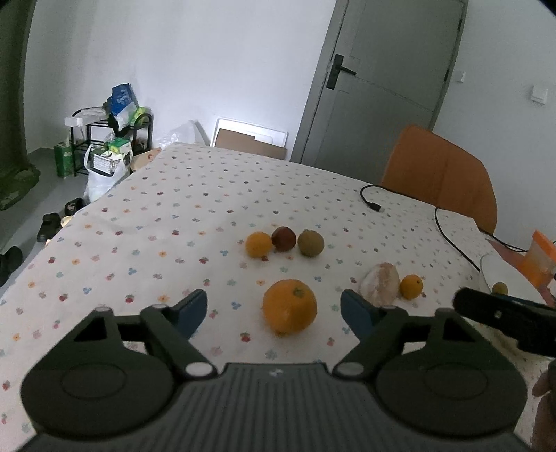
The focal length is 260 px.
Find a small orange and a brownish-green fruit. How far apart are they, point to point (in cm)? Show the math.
Small orange: pixel (412, 284), depth ≈ 23.7 cm
Brownish-green fruit: pixel (309, 240), depth ≈ 25.9 cm
Difference in the image plane ≈ 11.6 cm
Depth difference = 25.9 - 23.7 = 2.2 cm
Distance = √(difference in the image plane² + depth difference²) = √(11.6² + 2.2²) = 11.8 cm
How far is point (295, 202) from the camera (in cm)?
35.5
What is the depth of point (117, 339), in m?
0.065
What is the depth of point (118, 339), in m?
0.066
